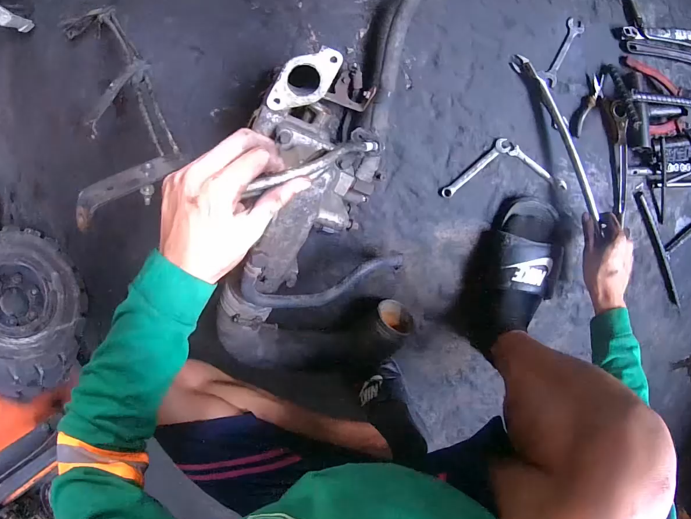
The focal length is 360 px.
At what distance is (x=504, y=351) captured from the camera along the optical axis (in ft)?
1.570

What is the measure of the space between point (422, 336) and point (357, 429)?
0.219 m

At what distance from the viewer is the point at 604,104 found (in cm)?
42.1

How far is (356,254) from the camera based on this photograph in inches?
24.19

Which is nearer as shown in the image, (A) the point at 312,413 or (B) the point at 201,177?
(B) the point at 201,177

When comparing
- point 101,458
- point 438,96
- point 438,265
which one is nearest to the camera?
point 101,458

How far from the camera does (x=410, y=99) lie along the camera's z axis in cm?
50.5

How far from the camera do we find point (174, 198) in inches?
9.96

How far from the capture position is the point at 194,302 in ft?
0.915

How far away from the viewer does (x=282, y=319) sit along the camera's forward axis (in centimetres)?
57.3

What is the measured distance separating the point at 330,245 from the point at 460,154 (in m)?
0.265

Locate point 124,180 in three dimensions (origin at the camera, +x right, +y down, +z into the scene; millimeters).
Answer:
(-175, -63, 241)

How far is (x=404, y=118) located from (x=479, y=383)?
1.771 ft

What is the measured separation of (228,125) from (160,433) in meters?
0.513

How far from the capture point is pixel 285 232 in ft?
1.352

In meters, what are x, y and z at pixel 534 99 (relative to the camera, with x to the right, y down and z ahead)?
(0.296, -0.244, 0.461)

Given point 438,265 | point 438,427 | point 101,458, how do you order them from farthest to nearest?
point 438,427 > point 438,265 > point 101,458

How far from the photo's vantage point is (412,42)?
47.2 cm

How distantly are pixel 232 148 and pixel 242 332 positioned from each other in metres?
0.313

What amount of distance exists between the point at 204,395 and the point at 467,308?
46.8 cm

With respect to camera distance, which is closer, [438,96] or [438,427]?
[438,96]

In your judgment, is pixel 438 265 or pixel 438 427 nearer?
pixel 438 265

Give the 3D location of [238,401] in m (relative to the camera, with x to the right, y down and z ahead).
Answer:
(-0.154, 0.208, 0.481)
